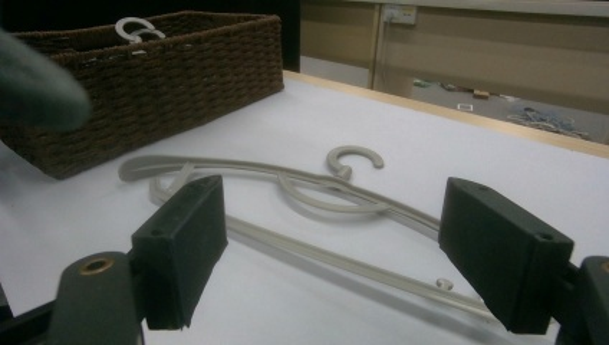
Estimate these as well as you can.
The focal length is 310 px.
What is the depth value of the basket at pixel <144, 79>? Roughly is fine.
38 cm.
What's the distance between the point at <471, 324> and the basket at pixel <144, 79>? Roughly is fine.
41 cm.
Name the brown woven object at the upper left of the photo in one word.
Basket
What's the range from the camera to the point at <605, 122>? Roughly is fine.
166 cm.
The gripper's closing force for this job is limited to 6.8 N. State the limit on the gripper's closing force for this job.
The gripper's closing force is limited to 6.8 N.
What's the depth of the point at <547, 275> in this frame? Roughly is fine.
7 cm.
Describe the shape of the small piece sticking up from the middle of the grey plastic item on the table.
a curved, open hook
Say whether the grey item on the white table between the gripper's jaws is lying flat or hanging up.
lying flat
